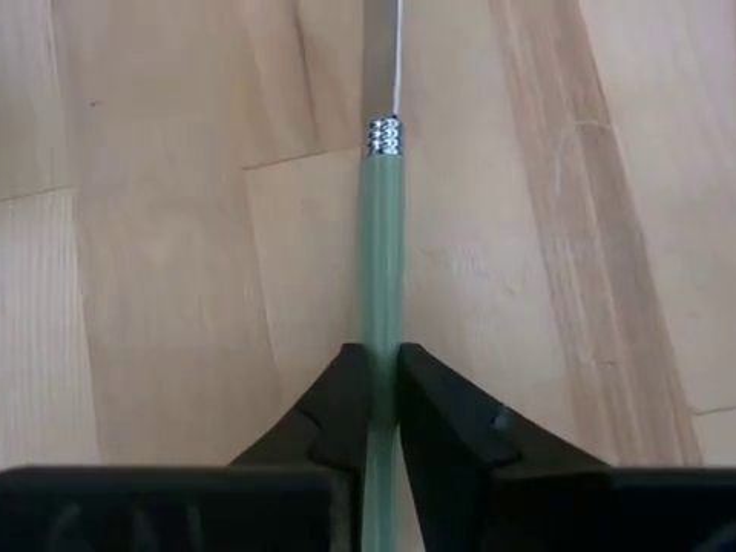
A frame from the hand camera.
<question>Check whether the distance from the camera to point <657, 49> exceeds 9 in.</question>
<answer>No.</answer>
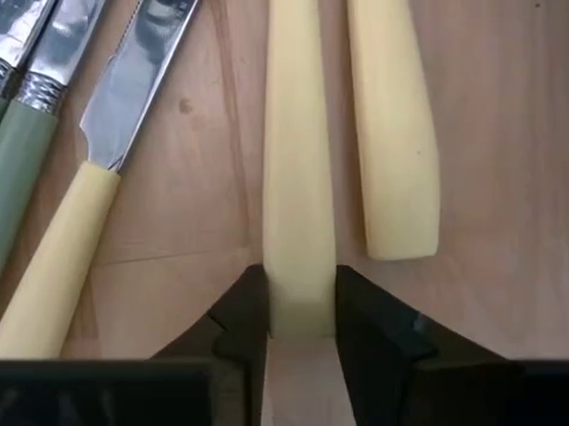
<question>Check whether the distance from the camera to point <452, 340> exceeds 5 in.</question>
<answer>No.</answer>
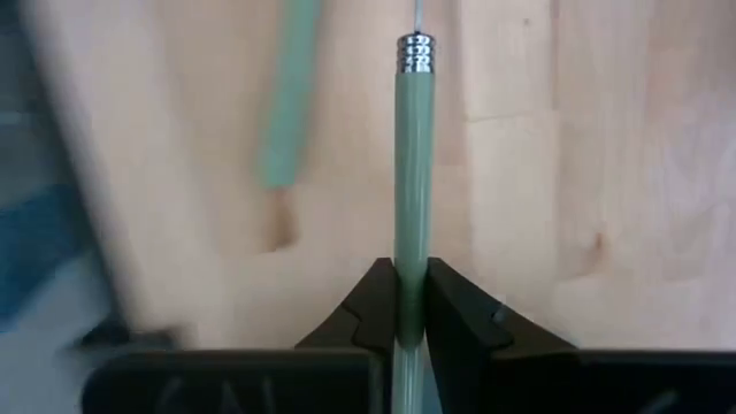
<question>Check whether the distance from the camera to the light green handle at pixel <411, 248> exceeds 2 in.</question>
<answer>Yes.</answer>
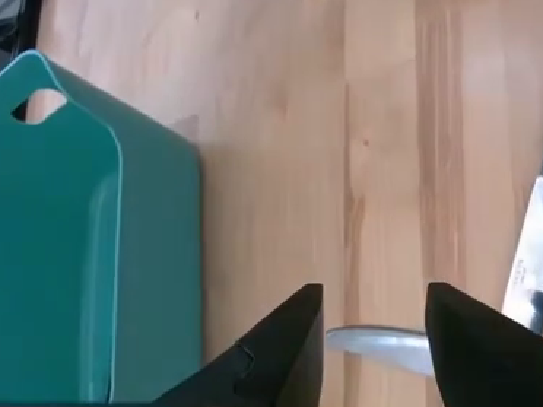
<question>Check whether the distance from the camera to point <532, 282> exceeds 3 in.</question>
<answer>Yes.</answer>
